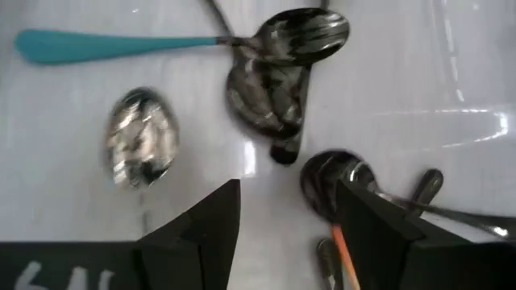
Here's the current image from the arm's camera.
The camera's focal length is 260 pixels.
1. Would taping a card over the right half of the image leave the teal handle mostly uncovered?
yes
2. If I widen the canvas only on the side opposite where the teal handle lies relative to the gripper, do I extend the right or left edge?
right
